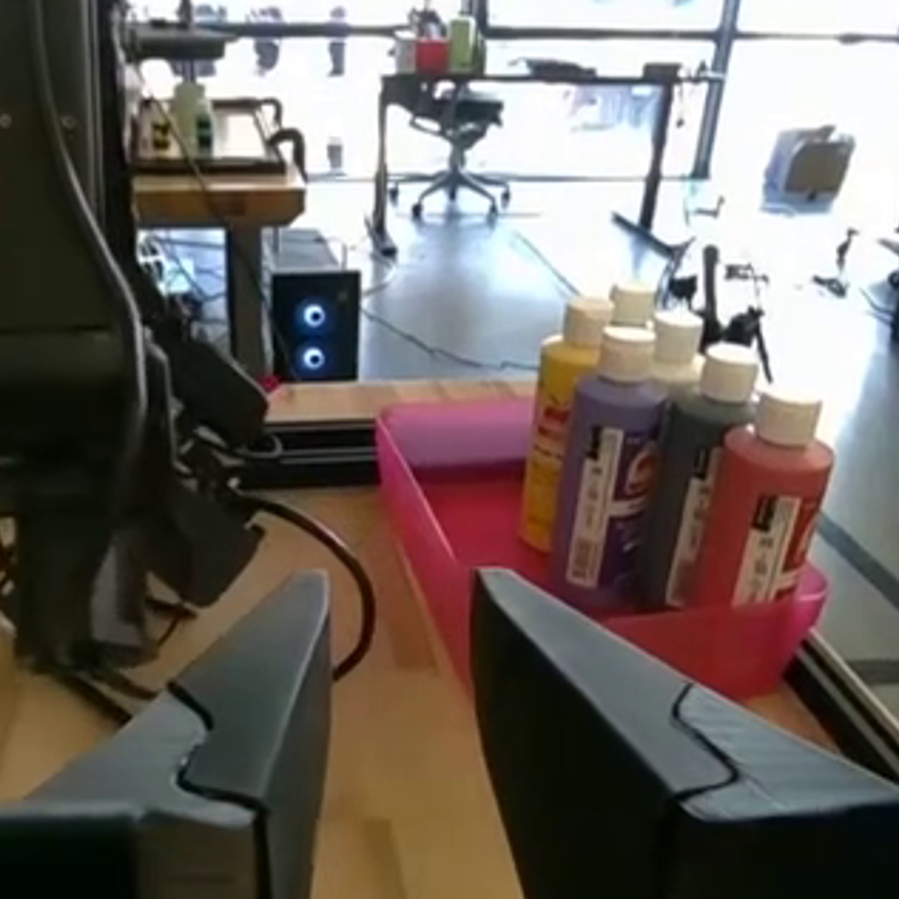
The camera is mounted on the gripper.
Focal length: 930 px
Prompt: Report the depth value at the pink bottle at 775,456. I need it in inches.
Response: 16.9 in.

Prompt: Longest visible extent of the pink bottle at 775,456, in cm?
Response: 10.6 cm.

